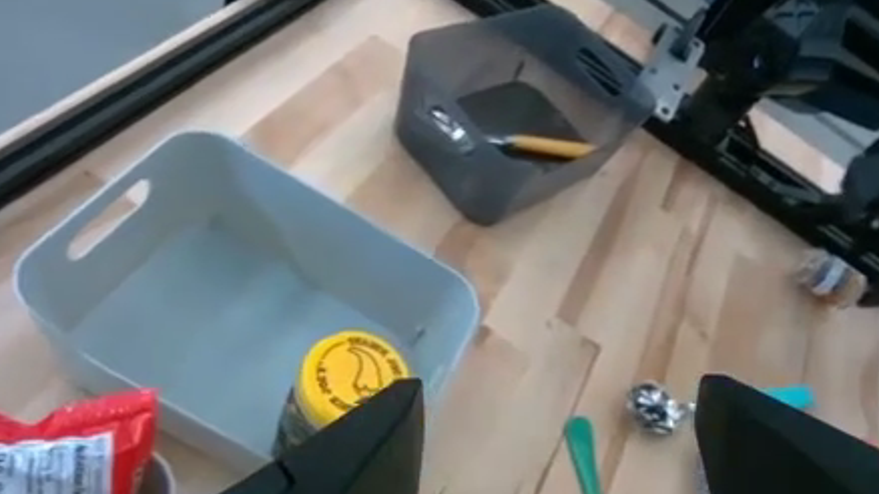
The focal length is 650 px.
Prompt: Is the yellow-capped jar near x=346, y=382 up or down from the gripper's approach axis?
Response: down

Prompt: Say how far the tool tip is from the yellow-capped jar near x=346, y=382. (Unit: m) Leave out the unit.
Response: 0.19

